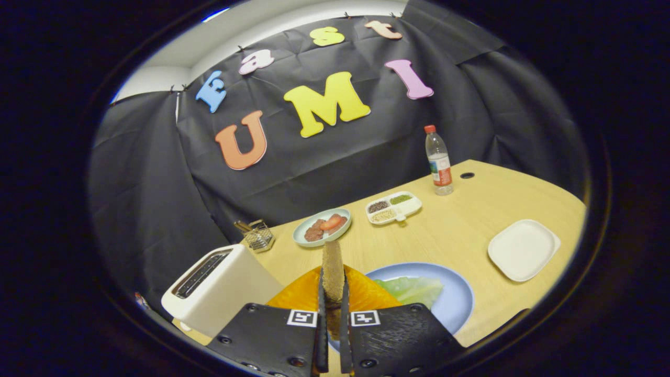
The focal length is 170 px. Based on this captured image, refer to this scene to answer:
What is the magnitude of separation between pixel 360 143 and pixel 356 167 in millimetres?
129

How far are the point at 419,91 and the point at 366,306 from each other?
0.958 metres

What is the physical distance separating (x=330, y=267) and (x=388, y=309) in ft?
0.209

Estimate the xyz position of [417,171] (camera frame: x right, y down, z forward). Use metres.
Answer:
(0.393, -0.115, 0.781)

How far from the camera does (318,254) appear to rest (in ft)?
1.362

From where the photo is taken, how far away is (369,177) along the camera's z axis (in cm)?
79.4

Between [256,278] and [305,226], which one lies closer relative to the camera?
[256,278]

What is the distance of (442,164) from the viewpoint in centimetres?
42.0

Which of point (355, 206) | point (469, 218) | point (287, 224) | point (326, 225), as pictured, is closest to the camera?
point (469, 218)

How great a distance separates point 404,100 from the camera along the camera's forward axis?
672mm

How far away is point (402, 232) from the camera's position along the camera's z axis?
1.248 ft

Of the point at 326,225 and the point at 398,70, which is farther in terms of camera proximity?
the point at 398,70

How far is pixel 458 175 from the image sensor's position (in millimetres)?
548

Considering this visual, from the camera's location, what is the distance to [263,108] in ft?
2.345

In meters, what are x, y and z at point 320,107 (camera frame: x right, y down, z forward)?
(-0.093, -0.467, 0.716)

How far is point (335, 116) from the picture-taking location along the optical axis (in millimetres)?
729

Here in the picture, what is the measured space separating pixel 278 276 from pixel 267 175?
0.590 meters
